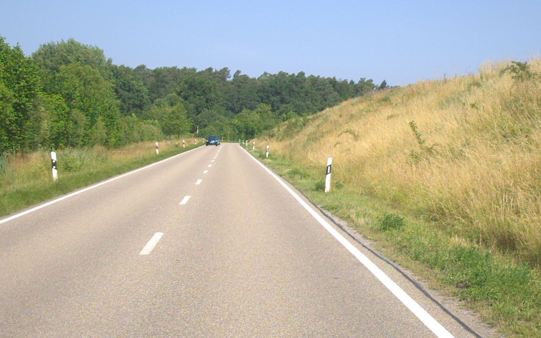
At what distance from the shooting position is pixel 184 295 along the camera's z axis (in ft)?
39.8

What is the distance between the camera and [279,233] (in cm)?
1988

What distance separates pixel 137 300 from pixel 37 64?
5943 centimetres

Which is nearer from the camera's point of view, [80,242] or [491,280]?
[491,280]

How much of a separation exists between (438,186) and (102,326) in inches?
724

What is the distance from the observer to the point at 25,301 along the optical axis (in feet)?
37.9

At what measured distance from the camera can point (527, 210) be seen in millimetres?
20193

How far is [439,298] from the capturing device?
12.2 m

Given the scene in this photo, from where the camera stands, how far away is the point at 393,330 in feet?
33.3

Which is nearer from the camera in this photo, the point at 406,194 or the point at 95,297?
the point at 95,297

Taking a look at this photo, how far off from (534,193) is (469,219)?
2623mm

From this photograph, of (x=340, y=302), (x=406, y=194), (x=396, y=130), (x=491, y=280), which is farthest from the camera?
(x=396, y=130)

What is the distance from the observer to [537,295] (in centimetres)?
1175

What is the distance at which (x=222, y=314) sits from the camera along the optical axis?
10.9 meters

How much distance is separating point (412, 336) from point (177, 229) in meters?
10.9

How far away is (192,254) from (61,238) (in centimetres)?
289

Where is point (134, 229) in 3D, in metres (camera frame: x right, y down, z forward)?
(-2.19, 0.96, 20.41)

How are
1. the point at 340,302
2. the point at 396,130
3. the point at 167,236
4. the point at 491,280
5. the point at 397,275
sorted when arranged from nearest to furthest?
the point at 340,302 → the point at 491,280 → the point at 397,275 → the point at 167,236 → the point at 396,130

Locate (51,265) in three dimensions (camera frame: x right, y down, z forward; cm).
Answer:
(-253, 111, 1461)

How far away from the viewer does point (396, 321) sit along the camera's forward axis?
10.7 metres

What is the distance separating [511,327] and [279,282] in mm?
3579

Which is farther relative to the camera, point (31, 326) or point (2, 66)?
point (2, 66)

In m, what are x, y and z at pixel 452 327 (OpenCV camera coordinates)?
(1.50, 1.30, 10.38)
